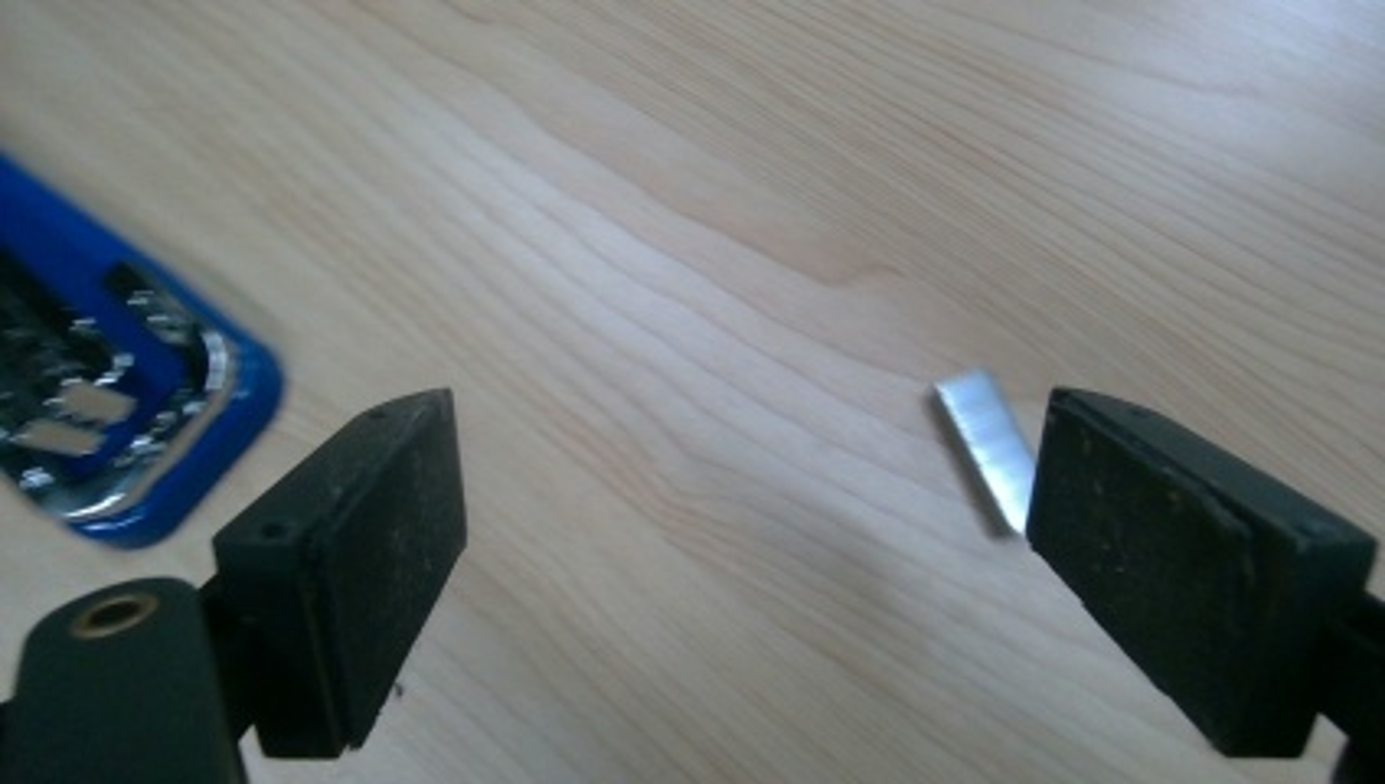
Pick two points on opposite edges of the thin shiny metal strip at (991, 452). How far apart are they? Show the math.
True span ≈ 1.3 cm
Endpoints: (972, 462), (1025, 436)
Span in pixels = √((1025 − 972)² + (462 − 436)²) = 59 px
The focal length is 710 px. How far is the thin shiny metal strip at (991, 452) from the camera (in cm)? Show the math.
Depth = focal length × true span ÷ span in pixels = 710 × 1.3 ÷ 59 = 15.6 cm
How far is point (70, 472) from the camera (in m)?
0.155
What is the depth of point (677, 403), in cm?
16.8
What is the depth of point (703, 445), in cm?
16.5
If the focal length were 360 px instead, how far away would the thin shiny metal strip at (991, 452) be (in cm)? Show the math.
Depth = focal length × true span ÷ span in pixels = 360 × 1.3 ÷ 59 = 7.9 cm
